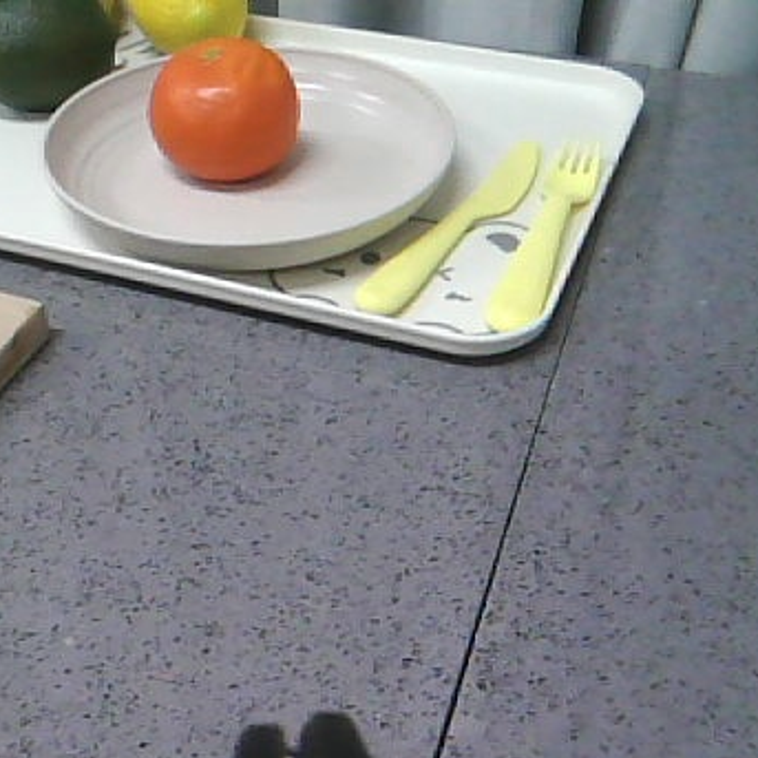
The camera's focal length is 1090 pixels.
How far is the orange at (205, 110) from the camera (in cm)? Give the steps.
Real span ≈ 7.1 cm
Endpoints: (149, 110), (299, 110)
Span in the image = 299 - 149 = 150 px
Distance from the camera = focal length × real span / span in the image = 1090 × 7.1 / 150 = 51.6 cm
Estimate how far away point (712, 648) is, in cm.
34.0
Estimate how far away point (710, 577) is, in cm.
36.1
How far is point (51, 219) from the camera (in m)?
0.53
